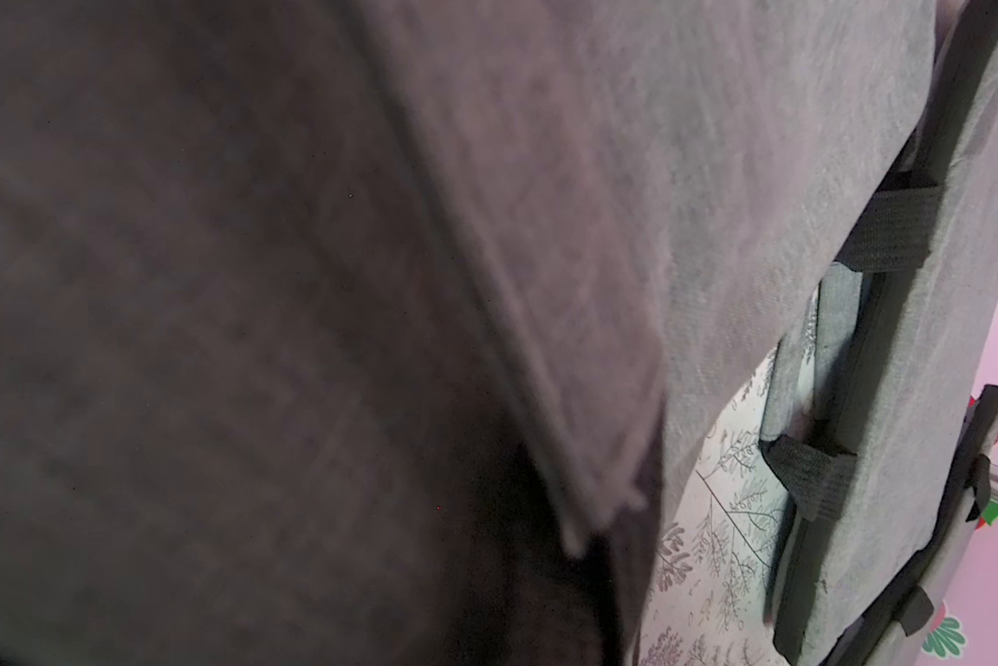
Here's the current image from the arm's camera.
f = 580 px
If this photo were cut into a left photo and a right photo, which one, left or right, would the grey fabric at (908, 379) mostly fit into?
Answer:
Right.
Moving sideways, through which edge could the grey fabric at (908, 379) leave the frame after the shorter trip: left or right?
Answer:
Right.
